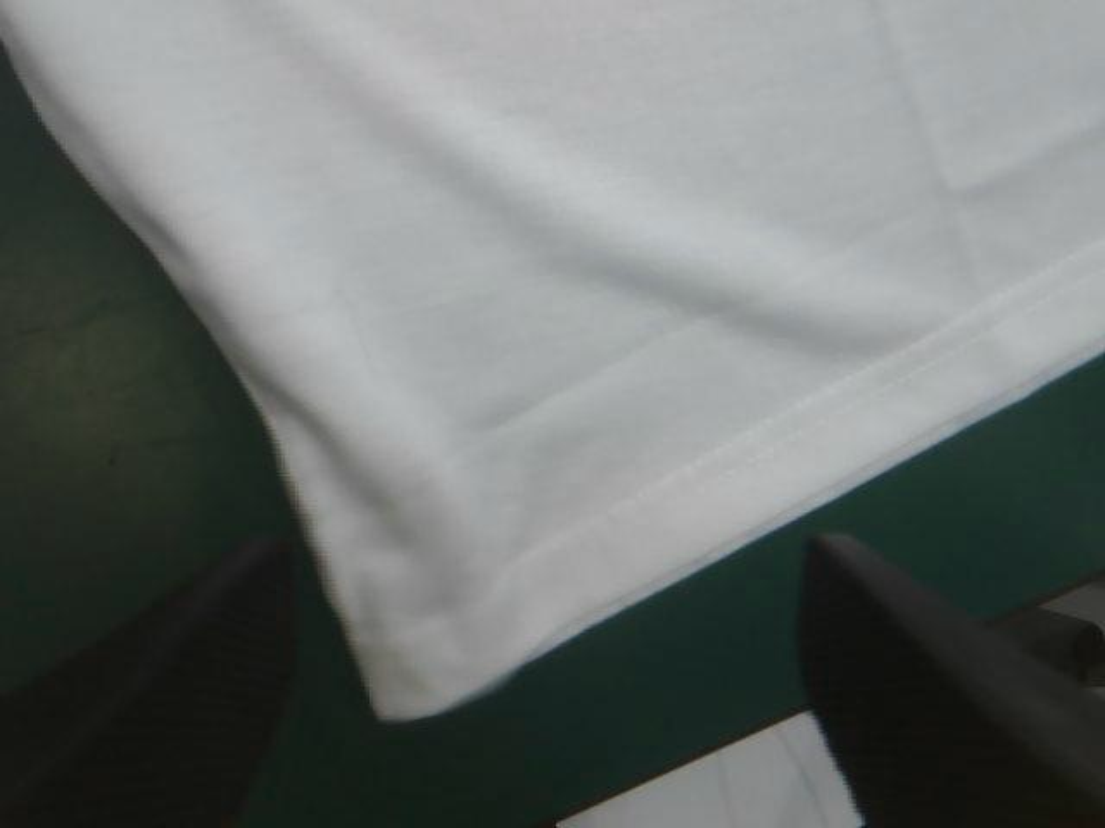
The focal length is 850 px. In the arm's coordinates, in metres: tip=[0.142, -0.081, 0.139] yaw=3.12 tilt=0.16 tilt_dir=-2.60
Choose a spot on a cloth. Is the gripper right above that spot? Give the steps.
Cloth: at (549, 371)
Going straight down, the gripper lands at: (507, 433)
Gap right in the image ≈ 0.010 m
Gap up in the image ≈ 0.013 m
Image right, in the arm's axes = (cos(yaw), sin(yaw)) = (cos(3.12), sin(3.12)) = (-1.000, 0.022)
Image up, in the arm's axes = (-sin(yaw), cos(yaw)) = (-0.022, -1.000)
Move = gap right × image right + gap up × image up = 0.010 × (-1.000, 0.022) + 0.013 × (-0.022, -1.000) = (-0.010, -0.013) m
Goal = tip + move = (0.142, -0.081) + (-0.010, -0.013) = (0.132, -0.094) m
Length of the move = √((-0.010)² + (-0.013)²) = 0.016 m
Lined up (within 0.02 m)? 0.016 < 0.02, so yes
